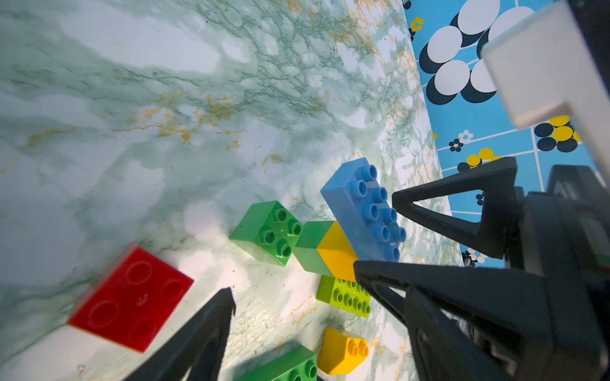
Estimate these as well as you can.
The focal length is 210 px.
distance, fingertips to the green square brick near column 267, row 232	2.3 inches
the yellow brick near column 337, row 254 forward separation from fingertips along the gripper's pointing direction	2.1 inches
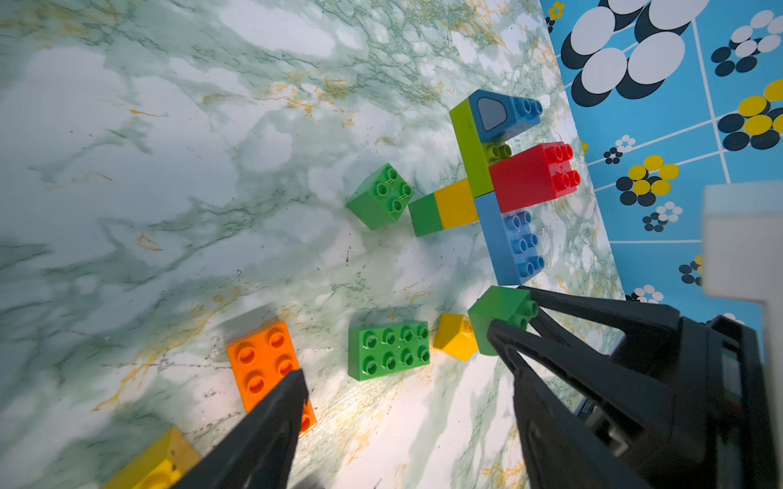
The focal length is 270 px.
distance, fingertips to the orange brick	4.1 inches
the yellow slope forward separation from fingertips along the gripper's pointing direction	4.4 inches
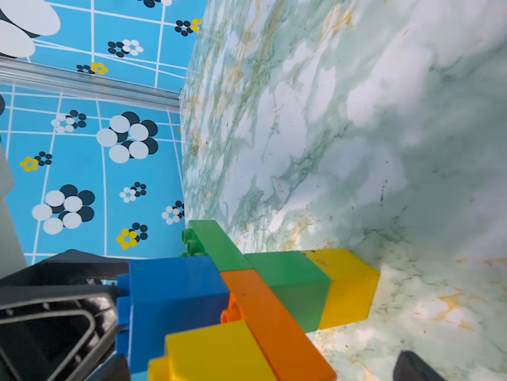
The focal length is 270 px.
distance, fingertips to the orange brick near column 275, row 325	0.6 inches
